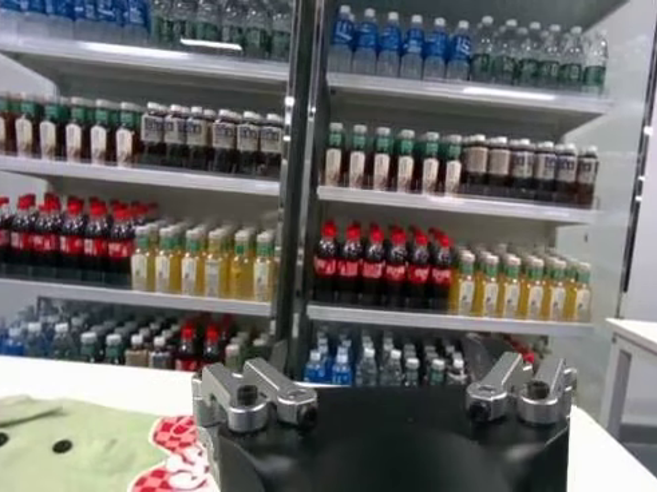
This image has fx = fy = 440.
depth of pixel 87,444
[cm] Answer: It's 39.8 centimeters away.
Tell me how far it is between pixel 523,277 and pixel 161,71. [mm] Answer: ~1273 millimeters
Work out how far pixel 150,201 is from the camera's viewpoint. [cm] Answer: Looks like 165.1 centimeters.
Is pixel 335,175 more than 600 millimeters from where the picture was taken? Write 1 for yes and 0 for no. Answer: 1
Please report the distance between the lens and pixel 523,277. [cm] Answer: Its depth is about 130.6 centimeters.
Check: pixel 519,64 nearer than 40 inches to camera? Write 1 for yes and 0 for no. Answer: 0
